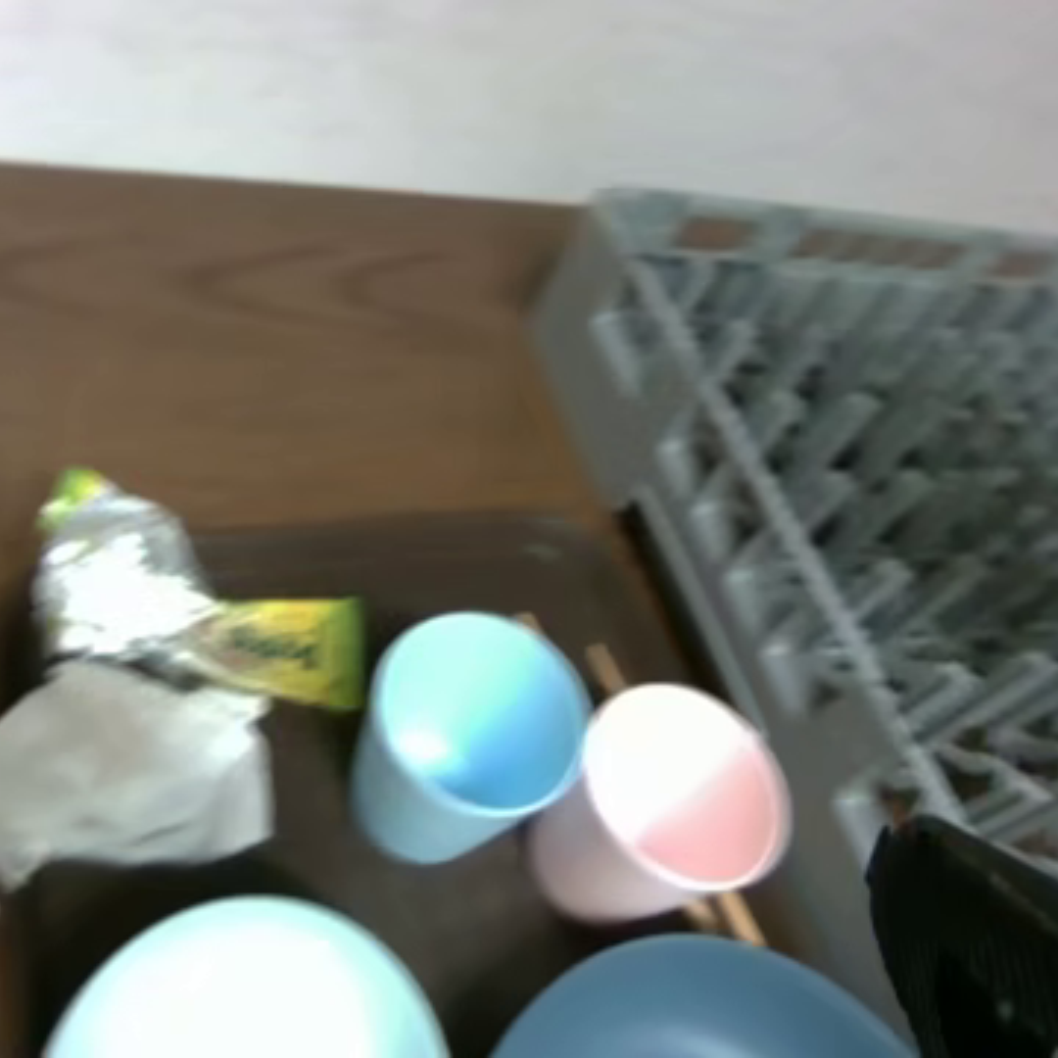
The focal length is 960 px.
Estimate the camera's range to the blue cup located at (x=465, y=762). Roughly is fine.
Depth: 0.40 meters.
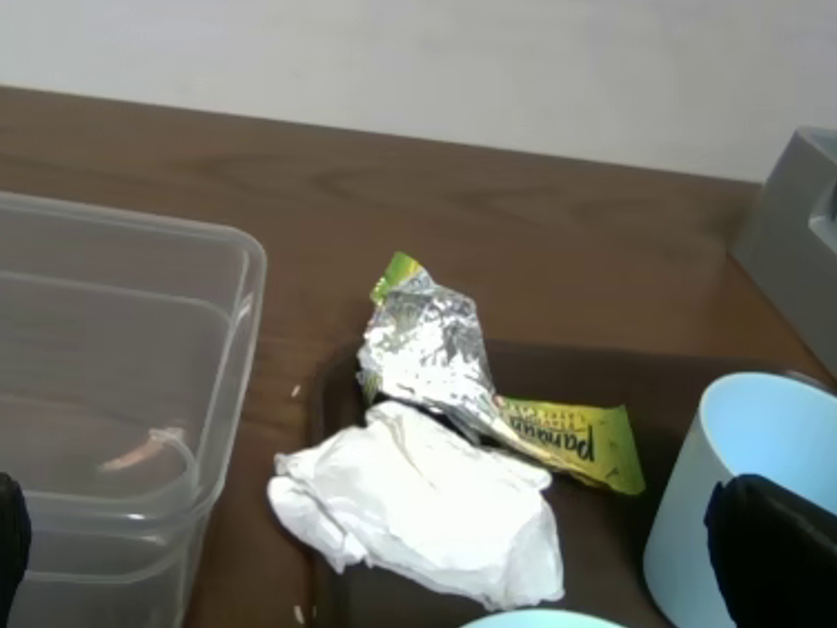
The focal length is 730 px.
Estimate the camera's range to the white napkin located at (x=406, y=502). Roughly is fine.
Depth: 0.27 meters.
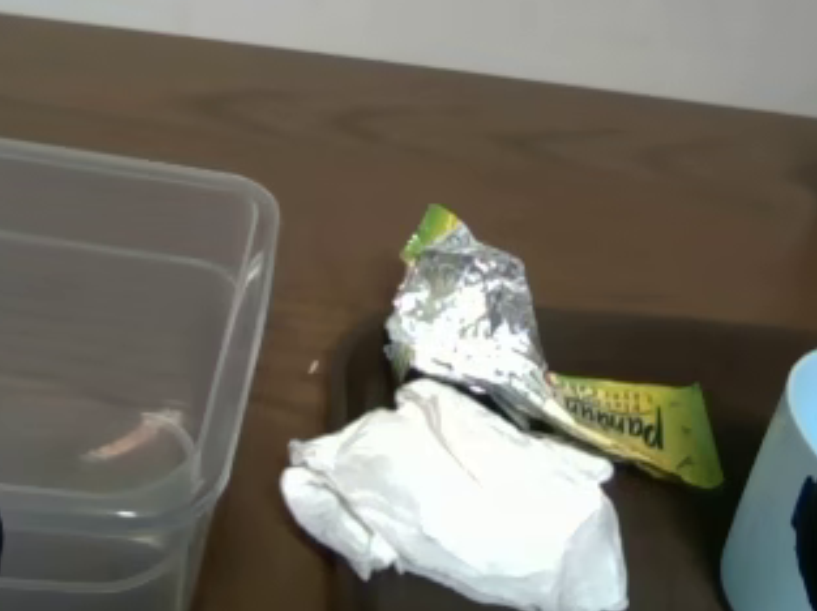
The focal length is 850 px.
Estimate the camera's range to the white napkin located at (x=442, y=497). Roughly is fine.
Depth: 0.28 meters.
